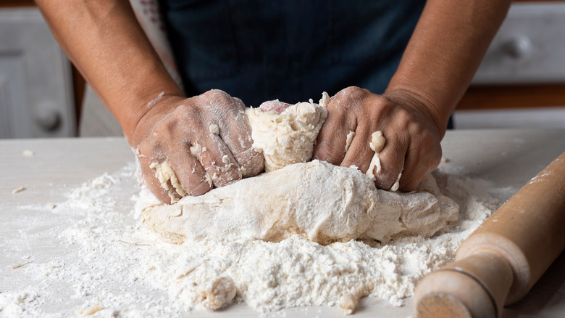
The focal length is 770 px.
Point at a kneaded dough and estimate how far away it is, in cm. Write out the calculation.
Pixel: (298, 194)
Edge pixels: (140, 196), (455, 202)
Size in pixels = √((455 - 140)² + (202 - 196)²) = 315 px
Physical size ≈ 24.0 cm
Distance from the camera = focal length · physical size / size in pixels = 770 · 24.0 / 315 = 58.7 cm
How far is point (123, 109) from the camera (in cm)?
66.5
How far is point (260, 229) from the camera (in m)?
0.580
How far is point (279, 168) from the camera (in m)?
0.604
